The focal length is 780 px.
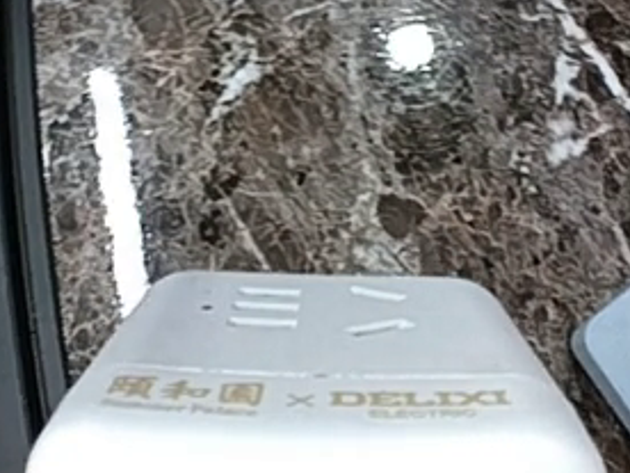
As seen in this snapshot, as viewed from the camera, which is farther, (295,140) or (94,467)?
(295,140)

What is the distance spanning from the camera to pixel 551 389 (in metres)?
0.078

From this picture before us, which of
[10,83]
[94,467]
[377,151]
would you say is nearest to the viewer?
[94,467]

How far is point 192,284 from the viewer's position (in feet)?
0.363

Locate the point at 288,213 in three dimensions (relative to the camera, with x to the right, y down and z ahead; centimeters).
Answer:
(-0.9, -0.8, 28.0)

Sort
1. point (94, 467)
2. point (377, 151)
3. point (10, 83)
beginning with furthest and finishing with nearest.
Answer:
point (10, 83)
point (377, 151)
point (94, 467)

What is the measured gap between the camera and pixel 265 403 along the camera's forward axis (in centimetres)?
7.4

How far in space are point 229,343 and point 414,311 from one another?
0.084 ft

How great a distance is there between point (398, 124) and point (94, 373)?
217 mm

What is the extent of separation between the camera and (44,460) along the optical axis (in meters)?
0.069

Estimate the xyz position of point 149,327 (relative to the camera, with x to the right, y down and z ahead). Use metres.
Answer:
(-0.020, 0.011, 0.093)

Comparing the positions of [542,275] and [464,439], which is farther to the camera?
[542,275]

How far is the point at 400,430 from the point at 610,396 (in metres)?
0.196

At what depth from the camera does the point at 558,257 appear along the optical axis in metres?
0.268

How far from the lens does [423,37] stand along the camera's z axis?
0.947ft

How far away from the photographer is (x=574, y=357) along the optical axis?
26.1 centimetres

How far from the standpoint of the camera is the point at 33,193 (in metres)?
0.290

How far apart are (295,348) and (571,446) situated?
0.108 feet

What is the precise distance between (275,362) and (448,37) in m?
0.229

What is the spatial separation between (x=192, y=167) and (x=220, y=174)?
0.036 ft

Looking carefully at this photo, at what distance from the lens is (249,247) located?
10.97 inches

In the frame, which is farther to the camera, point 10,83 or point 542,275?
point 10,83

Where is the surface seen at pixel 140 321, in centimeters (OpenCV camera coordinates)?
(-2.2, 1.1, 9.6)
